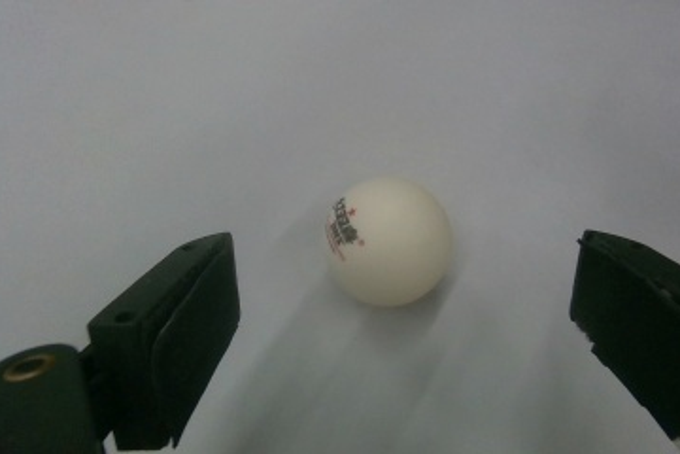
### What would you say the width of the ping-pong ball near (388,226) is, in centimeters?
3.7 cm

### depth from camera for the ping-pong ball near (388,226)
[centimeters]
11.3 cm

